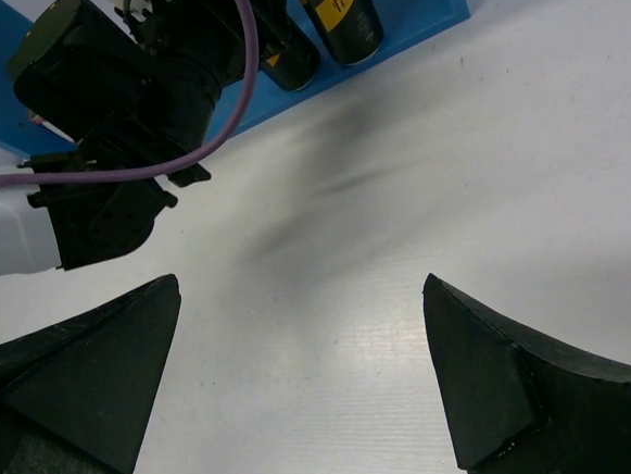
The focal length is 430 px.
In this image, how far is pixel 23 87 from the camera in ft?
0.776

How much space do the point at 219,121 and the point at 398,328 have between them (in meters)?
0.337

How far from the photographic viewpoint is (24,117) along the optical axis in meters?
0.517

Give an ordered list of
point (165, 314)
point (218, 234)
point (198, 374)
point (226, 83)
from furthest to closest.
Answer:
1. point (218, 234)
2. point (198, 374)
3. point (226, 83)
4. point (165, 314)

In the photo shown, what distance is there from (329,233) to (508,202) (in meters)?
0.151

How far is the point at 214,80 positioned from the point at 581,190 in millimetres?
272

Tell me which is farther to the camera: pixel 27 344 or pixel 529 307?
pixel 529 307

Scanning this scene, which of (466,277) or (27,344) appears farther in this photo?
(466,277)

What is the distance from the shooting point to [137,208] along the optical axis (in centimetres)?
28.6

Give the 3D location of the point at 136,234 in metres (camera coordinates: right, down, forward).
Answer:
(-0.125, -0.002, 0.296)

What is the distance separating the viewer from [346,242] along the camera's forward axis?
374mm

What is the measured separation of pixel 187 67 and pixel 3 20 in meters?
0.392

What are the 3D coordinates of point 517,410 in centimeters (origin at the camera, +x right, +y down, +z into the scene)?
(3.8, 3.2, 7.9)

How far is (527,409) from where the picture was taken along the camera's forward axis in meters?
0.076

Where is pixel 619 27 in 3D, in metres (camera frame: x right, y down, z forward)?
(0.226, -0.155, 0.313)

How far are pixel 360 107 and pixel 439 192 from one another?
0.432 ft

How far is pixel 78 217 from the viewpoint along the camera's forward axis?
267 mm

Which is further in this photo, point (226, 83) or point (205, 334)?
point (205, 334)

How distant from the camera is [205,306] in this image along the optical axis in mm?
436

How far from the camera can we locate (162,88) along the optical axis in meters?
0.275

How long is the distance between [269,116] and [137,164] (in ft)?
0.758

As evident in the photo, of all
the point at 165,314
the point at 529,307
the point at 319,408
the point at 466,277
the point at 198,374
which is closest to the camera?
the point at 165,314

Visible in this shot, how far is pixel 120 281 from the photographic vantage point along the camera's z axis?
0.528 metres
